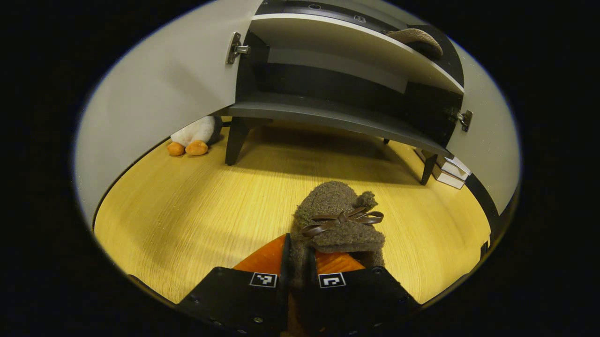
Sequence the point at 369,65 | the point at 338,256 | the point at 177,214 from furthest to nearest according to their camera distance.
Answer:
the point at 369,65
the point at 177,214
the point at 338,256

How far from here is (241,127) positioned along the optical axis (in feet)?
0.86

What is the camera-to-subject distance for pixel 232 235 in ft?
0.56

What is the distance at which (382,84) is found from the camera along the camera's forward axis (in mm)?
365

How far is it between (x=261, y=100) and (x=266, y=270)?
31.3 centimetres

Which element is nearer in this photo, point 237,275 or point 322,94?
point 237,275

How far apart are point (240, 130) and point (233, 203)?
15.7cm

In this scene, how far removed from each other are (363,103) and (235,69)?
0.43 m

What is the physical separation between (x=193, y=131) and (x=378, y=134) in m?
0.41

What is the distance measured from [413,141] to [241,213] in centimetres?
33.4

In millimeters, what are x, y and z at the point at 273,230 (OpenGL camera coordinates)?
(-36, -93, -191)

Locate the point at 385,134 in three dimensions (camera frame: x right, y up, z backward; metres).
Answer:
(0.149, 0.072, -0.224)

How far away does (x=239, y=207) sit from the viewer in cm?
21.3

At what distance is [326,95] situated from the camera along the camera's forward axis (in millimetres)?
425

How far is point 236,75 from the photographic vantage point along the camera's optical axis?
0.17 metres

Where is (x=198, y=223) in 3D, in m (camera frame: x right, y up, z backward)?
(-0.149, -0.089, -0.170)

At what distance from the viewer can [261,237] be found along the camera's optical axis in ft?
0.58

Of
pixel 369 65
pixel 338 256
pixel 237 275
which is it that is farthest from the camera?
pixel 369 65

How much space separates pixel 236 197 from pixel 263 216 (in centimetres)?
6.2

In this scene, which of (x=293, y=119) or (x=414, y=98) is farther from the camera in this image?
(x=414, y=98)

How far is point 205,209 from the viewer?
0.19 m

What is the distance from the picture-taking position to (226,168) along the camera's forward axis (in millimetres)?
281

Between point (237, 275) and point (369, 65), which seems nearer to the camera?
point (237, 275)
